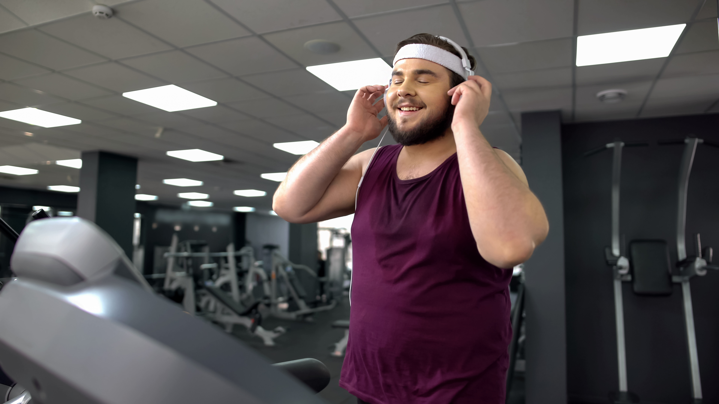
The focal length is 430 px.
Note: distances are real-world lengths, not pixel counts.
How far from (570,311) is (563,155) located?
5.04ft

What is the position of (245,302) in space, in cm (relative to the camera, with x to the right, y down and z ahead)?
(-214, 189, 815)

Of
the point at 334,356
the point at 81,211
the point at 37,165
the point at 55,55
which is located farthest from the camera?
the point at 37,165

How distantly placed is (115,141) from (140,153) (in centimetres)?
74

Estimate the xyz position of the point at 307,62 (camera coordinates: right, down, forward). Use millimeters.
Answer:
(-366, -992, 3072)

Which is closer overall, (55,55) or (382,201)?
(382,201)

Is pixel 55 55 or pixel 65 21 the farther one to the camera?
pixel 55 55

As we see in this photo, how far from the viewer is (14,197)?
10203 millimetres

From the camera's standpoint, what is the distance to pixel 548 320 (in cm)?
380

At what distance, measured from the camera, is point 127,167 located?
21.3 ft

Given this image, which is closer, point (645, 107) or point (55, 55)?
point (55, 55)

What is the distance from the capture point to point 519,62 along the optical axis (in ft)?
9.87

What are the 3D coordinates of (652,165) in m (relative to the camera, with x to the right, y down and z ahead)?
(2.74, -0.34, 4.04)

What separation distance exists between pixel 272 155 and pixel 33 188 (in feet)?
25.7

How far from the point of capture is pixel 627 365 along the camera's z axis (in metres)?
3.97

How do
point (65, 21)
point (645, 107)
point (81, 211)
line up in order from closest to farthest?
point (65, 21)
point (645, 107)
point (81, 211)

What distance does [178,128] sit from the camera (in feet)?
15.9

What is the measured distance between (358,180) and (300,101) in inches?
123

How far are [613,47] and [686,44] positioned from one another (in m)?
0.40

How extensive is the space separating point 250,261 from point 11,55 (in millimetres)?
5997

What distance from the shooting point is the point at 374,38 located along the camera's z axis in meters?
2.69

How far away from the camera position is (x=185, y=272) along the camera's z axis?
7.04 metres

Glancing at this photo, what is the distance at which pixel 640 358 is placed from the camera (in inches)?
155
